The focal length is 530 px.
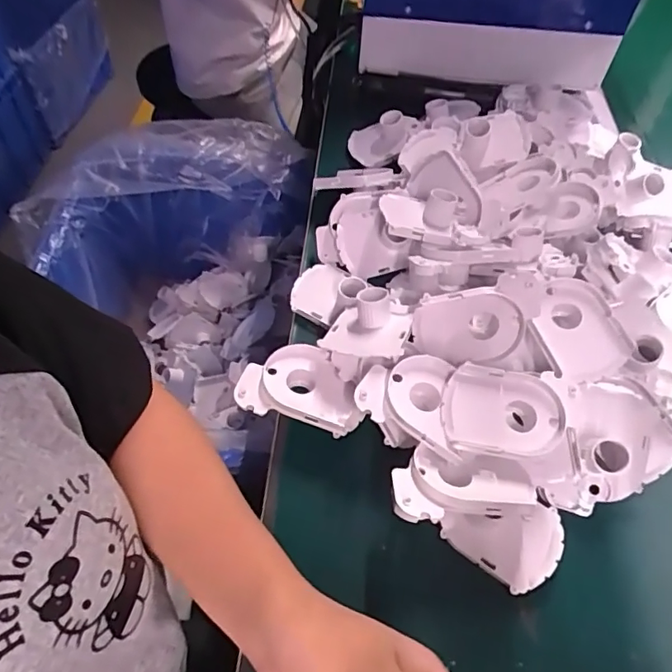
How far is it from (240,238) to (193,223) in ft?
0.255

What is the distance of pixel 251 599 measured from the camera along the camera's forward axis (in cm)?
26.5

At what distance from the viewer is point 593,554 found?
38.0 cm

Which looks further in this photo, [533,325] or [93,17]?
[93,17]

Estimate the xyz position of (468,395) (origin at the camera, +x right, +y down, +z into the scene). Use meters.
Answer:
(0.100, 0.045, 0.402)

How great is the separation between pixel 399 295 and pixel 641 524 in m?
0.258

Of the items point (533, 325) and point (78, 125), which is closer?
point (533, 325)

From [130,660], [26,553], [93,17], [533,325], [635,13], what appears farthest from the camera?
[93,17]

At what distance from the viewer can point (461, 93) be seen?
2.193 ft

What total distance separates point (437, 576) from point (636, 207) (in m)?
0.434

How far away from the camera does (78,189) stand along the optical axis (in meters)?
0.752

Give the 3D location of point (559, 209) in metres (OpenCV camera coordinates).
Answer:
(0.231, -0.131, 0.548)

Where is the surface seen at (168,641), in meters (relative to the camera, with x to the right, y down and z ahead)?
(-0.105, 0.191, 0.333)

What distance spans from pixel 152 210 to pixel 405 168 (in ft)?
1.515

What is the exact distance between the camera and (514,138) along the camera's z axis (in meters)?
0.569

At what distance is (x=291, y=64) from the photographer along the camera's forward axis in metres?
1.070

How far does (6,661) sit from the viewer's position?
0.755 ft

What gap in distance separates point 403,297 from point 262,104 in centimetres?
68.3

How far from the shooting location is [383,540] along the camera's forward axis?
15.07 inches

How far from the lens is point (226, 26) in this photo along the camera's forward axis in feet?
3.138

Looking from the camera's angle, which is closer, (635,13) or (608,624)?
(608,624)

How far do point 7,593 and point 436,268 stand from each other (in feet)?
1.168

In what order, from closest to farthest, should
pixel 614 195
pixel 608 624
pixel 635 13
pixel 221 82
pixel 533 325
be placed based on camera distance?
pixel 608 624, pixel 533 325, pixel 614 195, pixel 635 13, pixel 221 82
